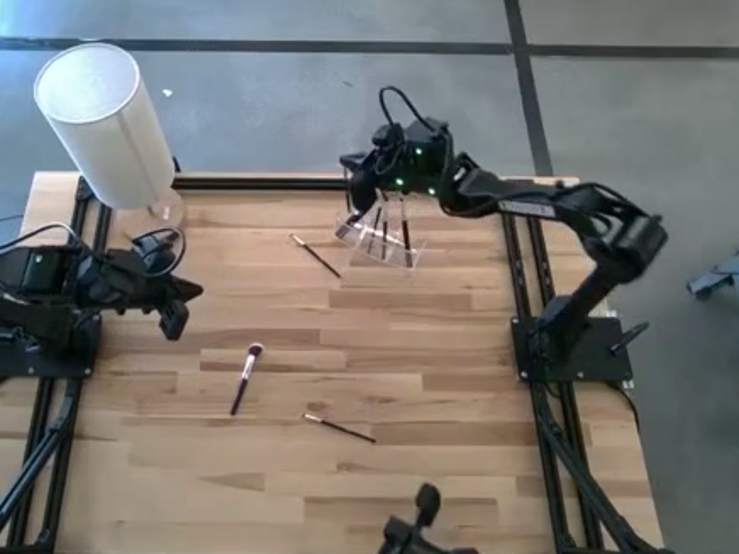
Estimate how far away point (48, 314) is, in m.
0.90
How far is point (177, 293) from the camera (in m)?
0.81
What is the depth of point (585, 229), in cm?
71.1
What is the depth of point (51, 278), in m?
0.70
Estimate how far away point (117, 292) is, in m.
0.69
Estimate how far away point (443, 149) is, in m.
0.83
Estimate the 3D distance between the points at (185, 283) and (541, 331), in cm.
61.8
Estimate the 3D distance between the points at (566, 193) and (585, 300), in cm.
19.0
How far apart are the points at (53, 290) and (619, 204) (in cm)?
75.1
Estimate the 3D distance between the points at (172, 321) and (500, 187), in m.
0.52
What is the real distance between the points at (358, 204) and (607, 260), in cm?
38.1
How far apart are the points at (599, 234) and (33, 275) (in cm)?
72.8
